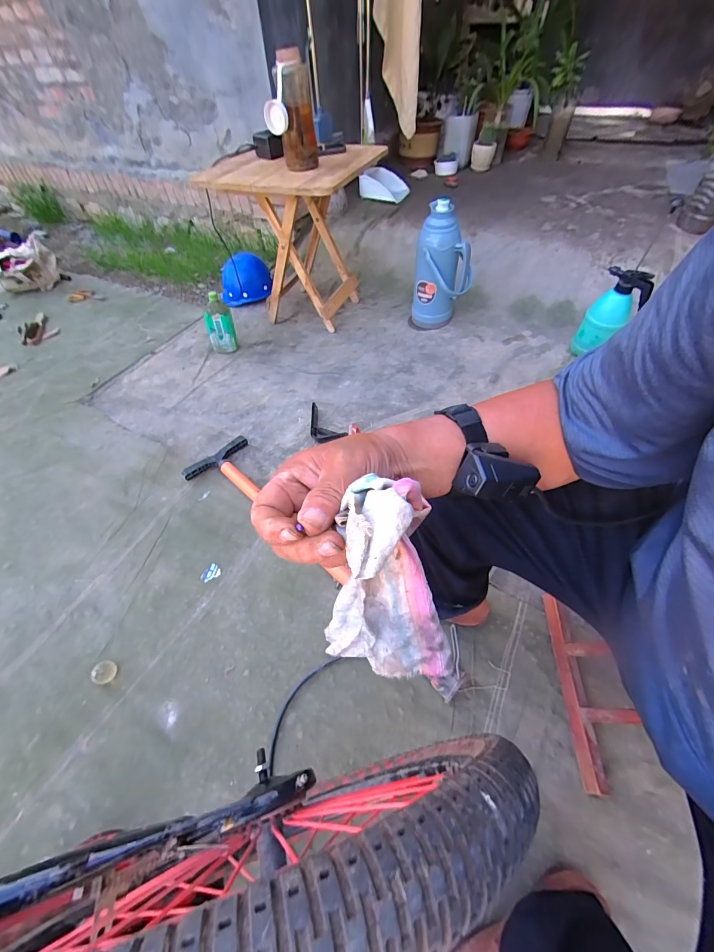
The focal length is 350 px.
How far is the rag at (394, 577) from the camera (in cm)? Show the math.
Endpoints: (388, 478), (387, 677)
True span ≈ 14.5 cm
Span in pixels = √((388 - 387)² + (677 - 478)²) = 199 px
Depth = focal length · true span / span in pixels = 350 · 14.5 / 199 = 25.5 cm
